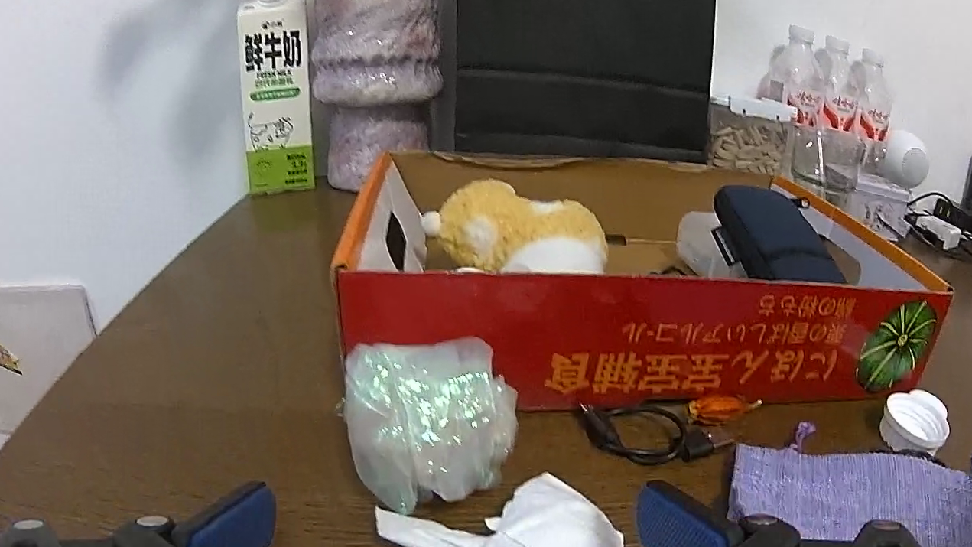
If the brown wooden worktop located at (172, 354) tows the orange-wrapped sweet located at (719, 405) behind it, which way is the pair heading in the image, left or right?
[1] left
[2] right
[1]
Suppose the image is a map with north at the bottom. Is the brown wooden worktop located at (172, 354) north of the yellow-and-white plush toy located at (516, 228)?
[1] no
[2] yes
[2]
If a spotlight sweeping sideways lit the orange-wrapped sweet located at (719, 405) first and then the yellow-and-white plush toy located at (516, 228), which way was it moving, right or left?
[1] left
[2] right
[1]
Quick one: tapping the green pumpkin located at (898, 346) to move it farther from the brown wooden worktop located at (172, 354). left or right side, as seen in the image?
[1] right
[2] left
[2]
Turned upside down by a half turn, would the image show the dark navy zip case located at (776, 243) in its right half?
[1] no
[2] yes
[1]
